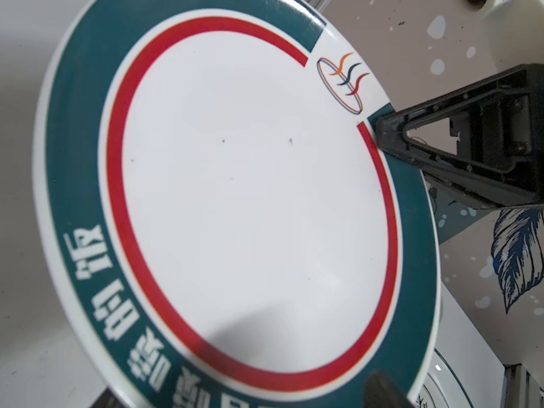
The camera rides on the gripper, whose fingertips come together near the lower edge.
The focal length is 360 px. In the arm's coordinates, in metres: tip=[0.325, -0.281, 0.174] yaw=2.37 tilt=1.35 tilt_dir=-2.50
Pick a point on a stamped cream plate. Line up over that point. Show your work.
Stamped cream plate: at (238, 233)
Spot straight below the gripper: (222, 404)
Error right in the picture ≈ -0.001 m
Error up in the picture ≈ 0.054 m
Picture right, in the arm's axes = (cos(yaw), sin(yaw)) = (cos(2.37), sin(2.37)) = (-0.717, 0.697)
Picture up, in the arm's axes = (-sin(yaw), cos(yaw)) = (-0.697, -0.717)
Move = error right * picture right + error up * picture up = -0.001 * (-0.717, 0.697) + 0.054 * (-0.697, -0.717) = (-0.037, -0.039) m
New position = tip + move = (0.325, -0.281) + (-0.037, -0.039) = (0.288, -0.320) m
Distance to move = sqrt((-0.037)^2 + (-0.039)^2) = 0.054 m
Lined up already (within 0.02 m)? 0.054 >= 0.02, so no
